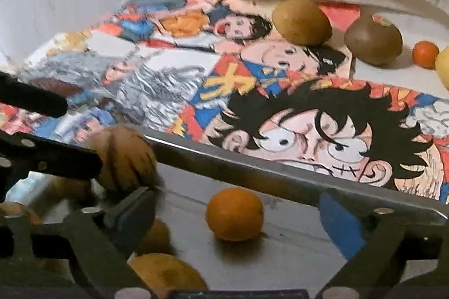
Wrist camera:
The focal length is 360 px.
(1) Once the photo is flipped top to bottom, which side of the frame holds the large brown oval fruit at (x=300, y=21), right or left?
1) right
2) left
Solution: 1
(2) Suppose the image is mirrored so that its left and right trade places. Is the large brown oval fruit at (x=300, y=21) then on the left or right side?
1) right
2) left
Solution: 2
